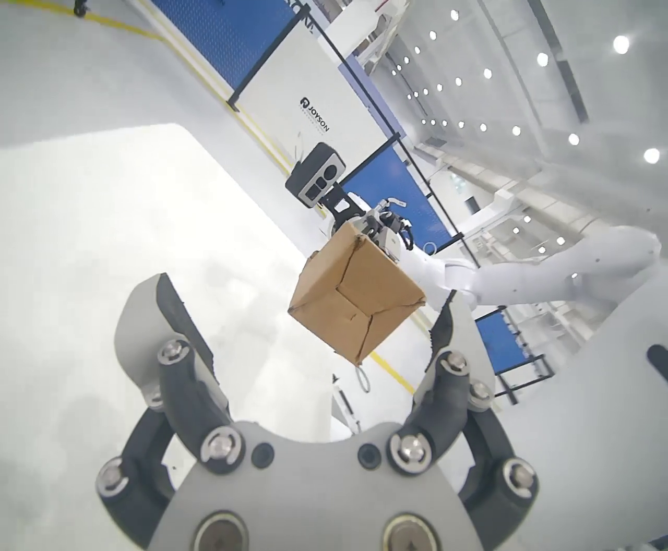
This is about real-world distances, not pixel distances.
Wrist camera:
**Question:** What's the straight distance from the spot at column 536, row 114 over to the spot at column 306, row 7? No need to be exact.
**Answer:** Around 4.5 m.

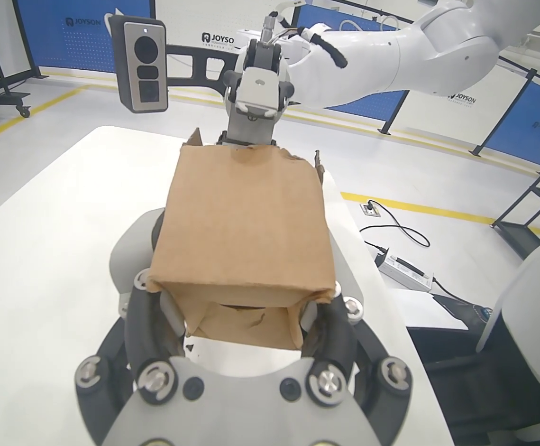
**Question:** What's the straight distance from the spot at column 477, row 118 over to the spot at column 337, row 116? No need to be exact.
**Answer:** Around 1.9 m.

